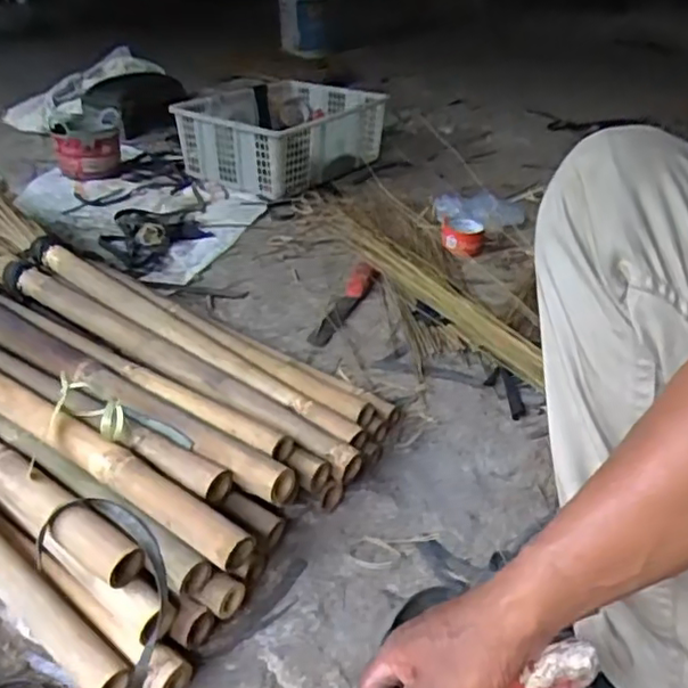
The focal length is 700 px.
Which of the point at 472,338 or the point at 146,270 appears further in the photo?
the point at 146,270

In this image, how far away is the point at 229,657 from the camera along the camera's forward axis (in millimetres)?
599

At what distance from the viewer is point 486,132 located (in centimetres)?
216.4

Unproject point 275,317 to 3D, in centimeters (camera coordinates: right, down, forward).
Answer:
(-10.6, -4.1, 107.7)

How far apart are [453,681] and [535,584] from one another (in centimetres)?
7.4

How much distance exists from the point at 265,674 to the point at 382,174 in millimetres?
1317

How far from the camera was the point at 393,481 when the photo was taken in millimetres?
789

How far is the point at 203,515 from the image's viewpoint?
59.3cm

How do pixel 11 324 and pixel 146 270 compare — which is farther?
pixel 146 270

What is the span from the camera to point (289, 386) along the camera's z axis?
2.675 feet

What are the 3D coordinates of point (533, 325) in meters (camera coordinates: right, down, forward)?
(0.282, -0.028, 1.041)

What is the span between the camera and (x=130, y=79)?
1727 mm

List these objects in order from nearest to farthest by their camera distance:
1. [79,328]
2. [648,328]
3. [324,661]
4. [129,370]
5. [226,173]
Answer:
[648,328]
[324,661]
[129,370]
[79,328]
[226,173]

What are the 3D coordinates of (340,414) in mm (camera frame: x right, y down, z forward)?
(-4, 78, 781)

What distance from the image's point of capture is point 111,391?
2.344ft

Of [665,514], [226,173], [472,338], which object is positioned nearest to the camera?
[665,514]

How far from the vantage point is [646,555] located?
387 mm

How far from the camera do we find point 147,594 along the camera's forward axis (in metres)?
0.575

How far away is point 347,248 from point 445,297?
10.89 inches

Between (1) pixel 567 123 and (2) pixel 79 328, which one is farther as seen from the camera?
(1) pixel 567 123

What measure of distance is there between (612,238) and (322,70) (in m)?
2.514

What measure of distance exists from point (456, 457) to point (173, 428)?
33.7 cm

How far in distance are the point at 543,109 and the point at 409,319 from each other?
63.24 inches
